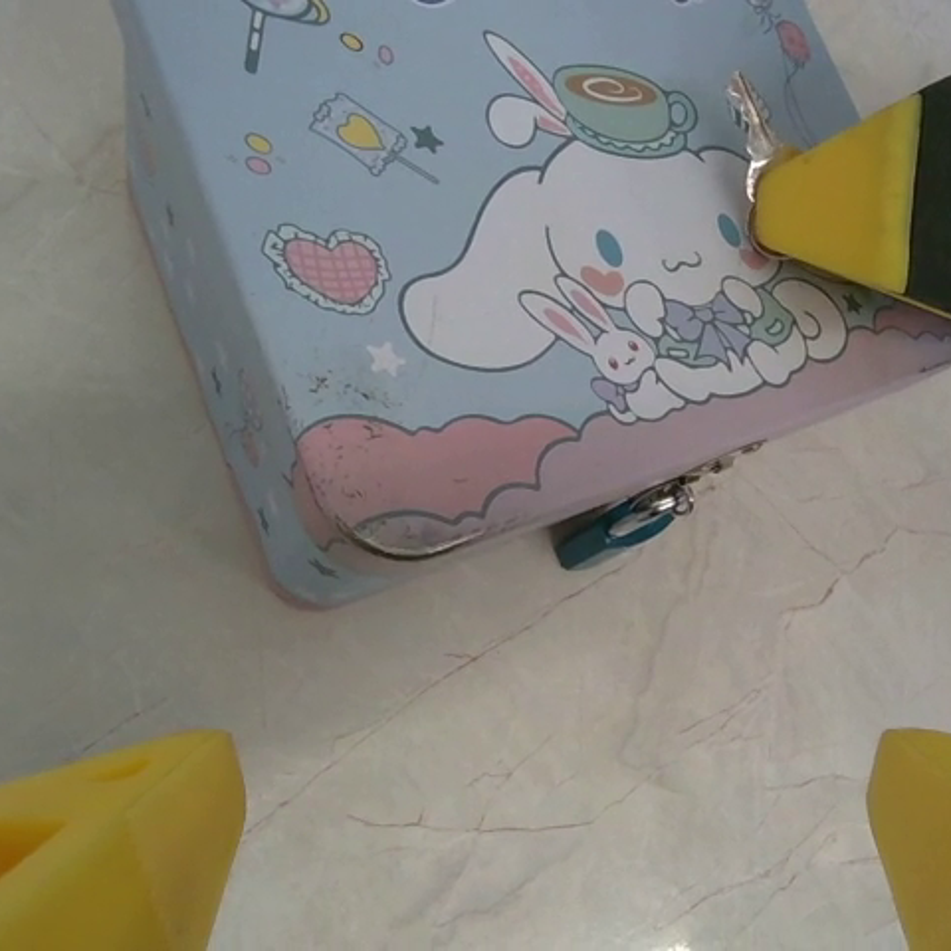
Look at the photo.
Measured from the fingertips in the gripper frame, the pale blue cartoon tin near (442, 258) lies 0.02 m left, 0.05 m up and 0.07 m forward.
Measured from the fingertips in the gripper frame, the key near (749, 119) lies 0.05 m right, 0.07 m up and 0.13 m forward.
To line up with the small dark bluish padlock near (605, 529), the gripper must shift right.
